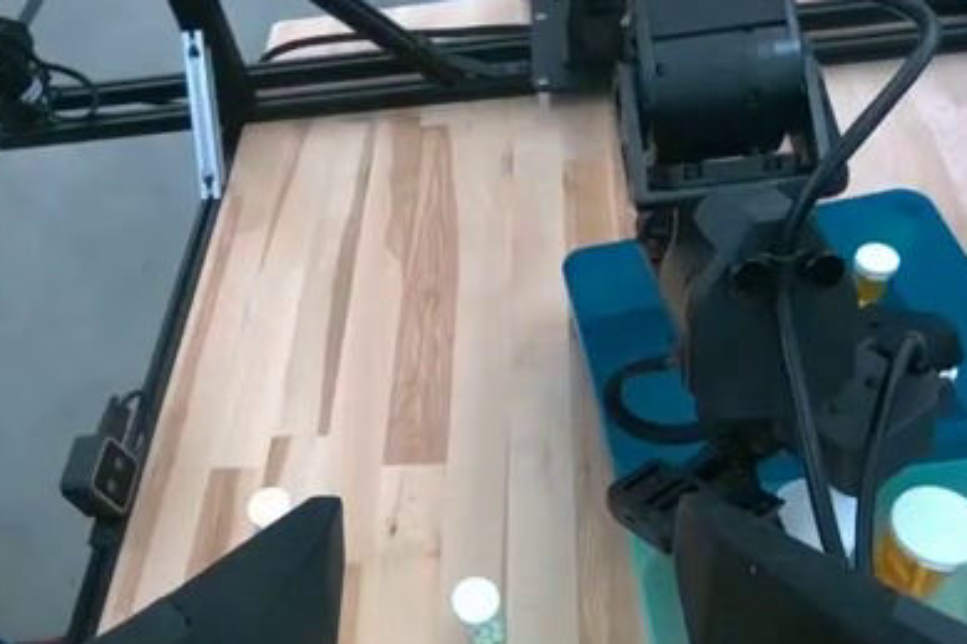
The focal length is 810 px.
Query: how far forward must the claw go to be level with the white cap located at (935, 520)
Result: Around 28 centimetres to go.
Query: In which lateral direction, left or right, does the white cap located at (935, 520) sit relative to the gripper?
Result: That's right.
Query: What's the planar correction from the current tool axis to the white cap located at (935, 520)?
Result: The gripper should go 26 centimetres to the right and 15 centimetres down.
